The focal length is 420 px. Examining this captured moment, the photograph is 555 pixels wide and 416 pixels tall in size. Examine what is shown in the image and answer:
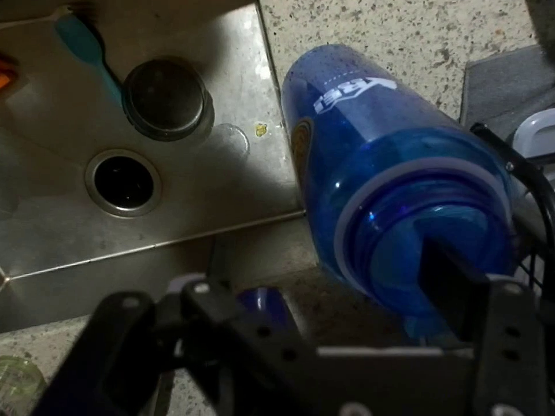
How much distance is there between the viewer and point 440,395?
86 mm

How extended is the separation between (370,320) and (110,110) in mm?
456

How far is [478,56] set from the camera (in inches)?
16.44

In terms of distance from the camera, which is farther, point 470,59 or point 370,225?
point 470,59

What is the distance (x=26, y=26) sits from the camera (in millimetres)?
514

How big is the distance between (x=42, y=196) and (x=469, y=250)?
631 millimetres

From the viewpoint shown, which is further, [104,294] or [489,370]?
[104,294]

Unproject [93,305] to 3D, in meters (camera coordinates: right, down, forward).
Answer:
(-0.260, 0.138, 0.583)

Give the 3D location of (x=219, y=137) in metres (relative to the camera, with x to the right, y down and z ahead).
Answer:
(-0.084, -0.101, 0.602)

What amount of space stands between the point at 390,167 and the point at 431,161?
15 mm

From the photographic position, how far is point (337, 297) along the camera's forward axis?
554 millimetres

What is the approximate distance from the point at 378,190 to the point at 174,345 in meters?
0.10

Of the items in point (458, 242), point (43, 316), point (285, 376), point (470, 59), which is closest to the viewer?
point (285, 376)

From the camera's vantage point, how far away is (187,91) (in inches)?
21.84

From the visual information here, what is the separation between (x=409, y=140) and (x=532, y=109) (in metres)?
0.33

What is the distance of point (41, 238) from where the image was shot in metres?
0.66

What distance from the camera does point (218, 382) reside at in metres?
0.10

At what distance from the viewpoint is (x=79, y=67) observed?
1.780ft

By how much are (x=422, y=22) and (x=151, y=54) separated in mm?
329

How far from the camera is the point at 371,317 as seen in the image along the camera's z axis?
1.882ft

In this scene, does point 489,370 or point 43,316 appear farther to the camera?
point 43,316

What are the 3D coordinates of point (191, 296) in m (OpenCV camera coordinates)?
(-0.024, 0.024, 0.115)

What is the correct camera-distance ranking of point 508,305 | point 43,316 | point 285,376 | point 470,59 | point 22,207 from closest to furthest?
point 285,376, point 508,305, point 470,59, point 43,316, point 22,207
